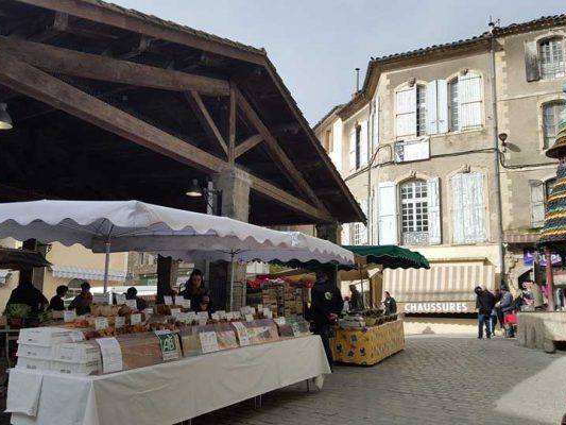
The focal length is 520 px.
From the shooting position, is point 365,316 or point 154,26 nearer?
point 154,26

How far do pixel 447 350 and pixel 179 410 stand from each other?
339 inches

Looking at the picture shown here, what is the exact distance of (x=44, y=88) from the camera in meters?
5.10

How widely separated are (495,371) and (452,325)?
9.67 metres

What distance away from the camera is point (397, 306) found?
724 inches

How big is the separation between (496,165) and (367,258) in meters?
9.47

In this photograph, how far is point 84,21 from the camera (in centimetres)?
535

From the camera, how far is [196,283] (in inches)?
285

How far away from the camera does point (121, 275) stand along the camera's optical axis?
25.3 meters

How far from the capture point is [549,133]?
1762cm

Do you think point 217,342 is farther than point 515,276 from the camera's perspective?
No

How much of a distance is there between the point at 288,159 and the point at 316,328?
346cm

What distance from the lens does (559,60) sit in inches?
700

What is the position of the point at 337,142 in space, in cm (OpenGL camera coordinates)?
(251, 322, -2405)

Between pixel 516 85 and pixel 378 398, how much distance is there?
15.2m

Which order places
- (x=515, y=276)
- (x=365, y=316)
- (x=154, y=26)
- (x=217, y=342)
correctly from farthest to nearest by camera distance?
(x=515, y=276) → (x=365, y=316) → (x=154, y=26) → (x=217, y=342)

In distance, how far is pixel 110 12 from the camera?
5.31 metres

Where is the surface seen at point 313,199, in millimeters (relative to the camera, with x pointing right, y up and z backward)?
(673, 290, -11332)

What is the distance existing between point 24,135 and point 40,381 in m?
6.53

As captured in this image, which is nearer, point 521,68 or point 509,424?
point 509,424

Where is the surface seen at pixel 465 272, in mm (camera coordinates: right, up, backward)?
(6175, -2028, -17449)

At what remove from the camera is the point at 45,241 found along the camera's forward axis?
19.1ft

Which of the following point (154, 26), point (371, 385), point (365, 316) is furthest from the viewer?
point (365, 316)
